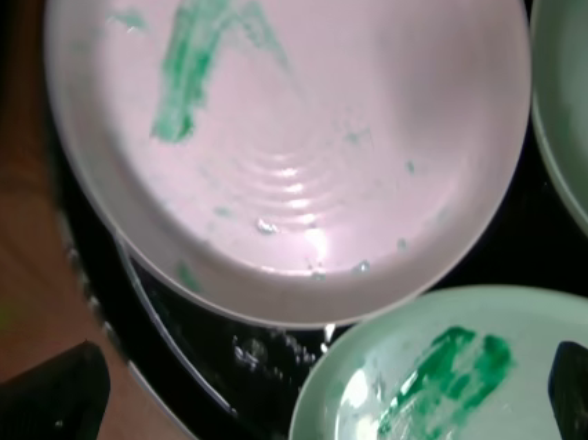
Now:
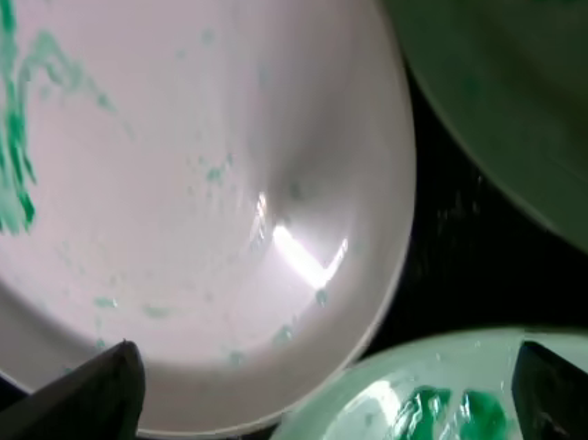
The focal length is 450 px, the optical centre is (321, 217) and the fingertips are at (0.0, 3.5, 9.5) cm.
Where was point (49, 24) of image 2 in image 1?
out of view
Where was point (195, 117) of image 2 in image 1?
[352, 93]
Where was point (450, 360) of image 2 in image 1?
[484, 309]
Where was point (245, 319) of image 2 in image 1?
[334, 249]
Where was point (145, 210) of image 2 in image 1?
[286, 150]
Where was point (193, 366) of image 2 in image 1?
[280, 276]
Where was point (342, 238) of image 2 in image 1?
[435, 206]
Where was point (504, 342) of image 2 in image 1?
[533, 298]
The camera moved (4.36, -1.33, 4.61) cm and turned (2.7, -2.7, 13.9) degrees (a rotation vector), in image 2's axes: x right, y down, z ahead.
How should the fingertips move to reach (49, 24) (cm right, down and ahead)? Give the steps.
Match in image 1: out of view, so can't triangulate
Depth ≈ 12.5 cm
Right of the camera ≈ -7.7 cm
Down from the camera ≈ -5.5 cm
From the fingertips = (right, down, depth) − fingertips = (-7.7, -5.5, 12.5) − (0.0, 3.5, 9.5) = (-7.7, -9.0, 3.0) cm
Is that point where the fingertips would close? no
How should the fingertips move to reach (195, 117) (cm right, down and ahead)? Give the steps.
Match in image 1: (352, 93)
Lens distortion: small
With the camera's turn undone = (352, 93) rotated by (-2.7, 2.7, -13.9) degrees = (345, 109)
Shift in x = 345 − 195 = 150 px
Pixels from centre = 345 − 321 = 24 px
Depth = (focal length × move right − pixels from centre × move ahead) ÷ shift = (450 × 4.36 − 24 × 4.61) ÷ 150 = (1962 − 110.64) ÷ 150 = 1851.36 ÷ 150 = 12.3 cm
Right of the camera = (x − centre x) × depth ÷ focal length = (195 − 321) × 12.3 ÷ 450 = -3.4 cm
Down from the camera = (y − centre y) × depth ÷ focal length = (117 − 217) × 12.3 ÷ 450 = -2.7 cm
From the fingertips = (right, down, depth) − fingertips = (-3.4, -2.7, 12.3) − (0.0, 3.5, 9.5) = (-3.4, -6.2, 2.8) cm
Is that point where the fingertips would close? no
